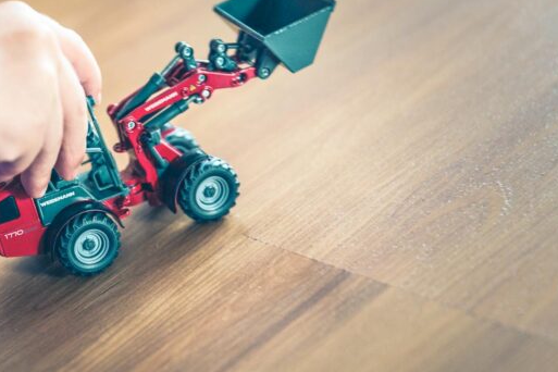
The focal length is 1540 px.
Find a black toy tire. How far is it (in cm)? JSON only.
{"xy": [87, 244], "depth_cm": 63.1}
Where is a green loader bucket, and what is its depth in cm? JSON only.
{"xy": [281, 19], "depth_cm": 64.6}
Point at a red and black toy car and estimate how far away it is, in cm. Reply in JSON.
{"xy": [155, 139], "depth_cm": 63.5}
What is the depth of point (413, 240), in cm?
61.5
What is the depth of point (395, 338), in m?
0.574
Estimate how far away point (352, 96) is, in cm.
71.5
